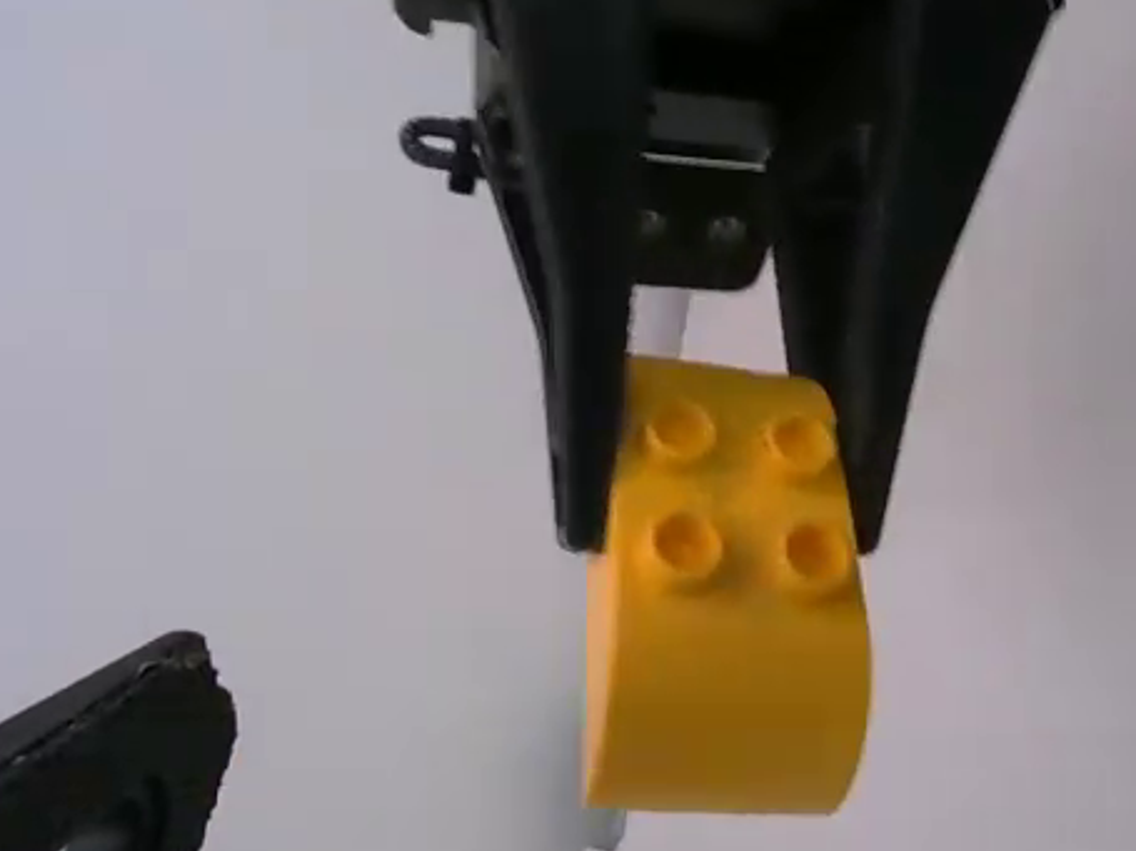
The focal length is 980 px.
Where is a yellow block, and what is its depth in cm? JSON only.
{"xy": [730, 652], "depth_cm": 10.5}
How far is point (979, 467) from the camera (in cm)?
35.1
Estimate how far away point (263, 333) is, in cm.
47.4
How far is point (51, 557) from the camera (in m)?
0.40
